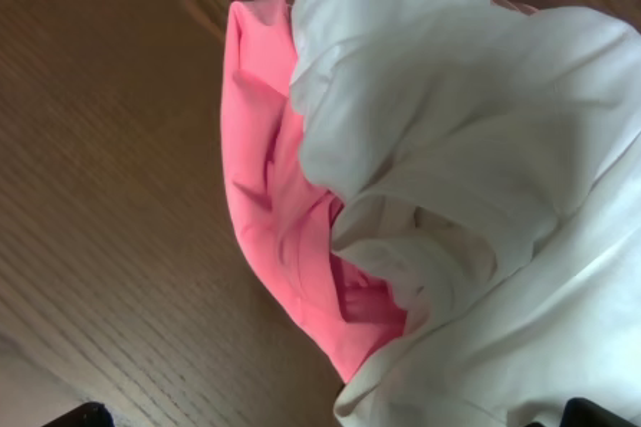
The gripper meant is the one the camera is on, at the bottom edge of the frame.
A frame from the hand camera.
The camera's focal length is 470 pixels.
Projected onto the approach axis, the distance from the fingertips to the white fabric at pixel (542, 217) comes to 11 centimeters.
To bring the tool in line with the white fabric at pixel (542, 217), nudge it right.
